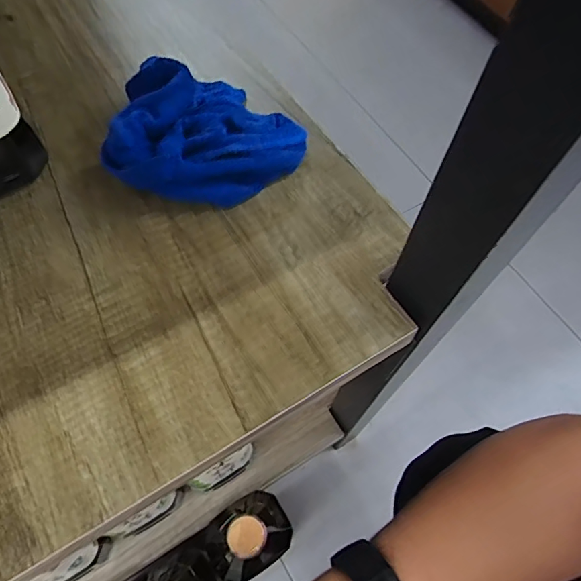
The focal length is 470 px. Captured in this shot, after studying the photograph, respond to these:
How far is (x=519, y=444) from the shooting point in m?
0.297

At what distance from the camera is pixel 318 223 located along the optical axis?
0.308 metres

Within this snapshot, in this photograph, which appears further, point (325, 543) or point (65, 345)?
point (325, 543)

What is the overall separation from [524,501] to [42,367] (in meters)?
0.287

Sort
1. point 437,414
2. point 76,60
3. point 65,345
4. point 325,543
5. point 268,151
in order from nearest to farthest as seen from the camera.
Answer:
point 65,345, point 268,151, point 76,60, point 325,543, point 437,414

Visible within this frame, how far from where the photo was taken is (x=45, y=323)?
27.5 cm

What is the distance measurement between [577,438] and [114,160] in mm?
333

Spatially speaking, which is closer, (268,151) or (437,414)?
(268,151)

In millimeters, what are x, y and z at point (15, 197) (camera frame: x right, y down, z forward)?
(-187, -63, 318)

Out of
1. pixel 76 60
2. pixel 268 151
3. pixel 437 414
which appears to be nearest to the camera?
pixel 268 151

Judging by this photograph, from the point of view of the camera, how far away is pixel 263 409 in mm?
252

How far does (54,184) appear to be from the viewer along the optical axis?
0.323 meters

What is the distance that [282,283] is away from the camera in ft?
0.945

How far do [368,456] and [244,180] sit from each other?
0.528 metres

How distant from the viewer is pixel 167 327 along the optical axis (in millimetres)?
273

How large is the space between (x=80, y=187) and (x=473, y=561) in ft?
1.105

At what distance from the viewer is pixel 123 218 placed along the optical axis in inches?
12.20

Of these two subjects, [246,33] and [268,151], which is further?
[246,33]

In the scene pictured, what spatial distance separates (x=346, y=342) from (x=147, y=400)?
115mm

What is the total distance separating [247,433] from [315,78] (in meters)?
1.107

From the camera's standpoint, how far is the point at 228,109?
1.013ft

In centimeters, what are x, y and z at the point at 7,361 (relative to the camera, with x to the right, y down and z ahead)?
(-15.9, 4.0, 26.3)

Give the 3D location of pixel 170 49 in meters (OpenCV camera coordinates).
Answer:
(-0.102, -0.203, 0.394)
